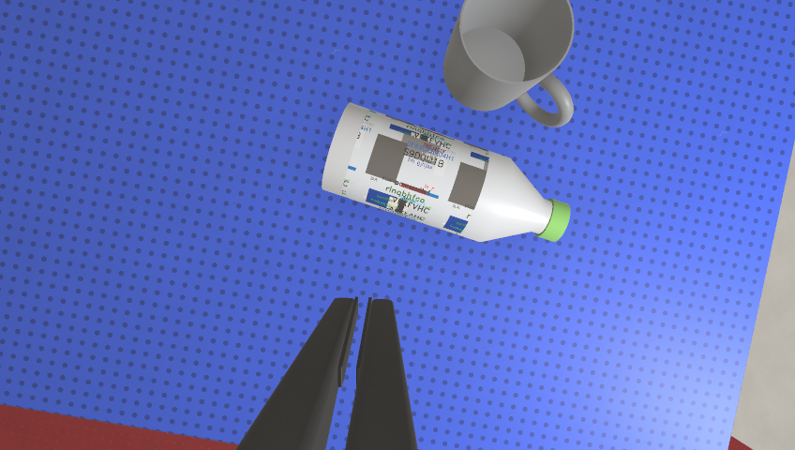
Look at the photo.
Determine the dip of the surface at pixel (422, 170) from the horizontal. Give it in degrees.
1 deg

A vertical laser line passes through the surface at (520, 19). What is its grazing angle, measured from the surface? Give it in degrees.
2 deg

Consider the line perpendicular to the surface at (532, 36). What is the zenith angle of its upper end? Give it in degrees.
88 deg

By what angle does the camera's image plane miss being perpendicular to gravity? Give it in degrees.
3 deg

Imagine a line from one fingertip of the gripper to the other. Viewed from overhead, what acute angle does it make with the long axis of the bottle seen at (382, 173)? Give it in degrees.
17 deg

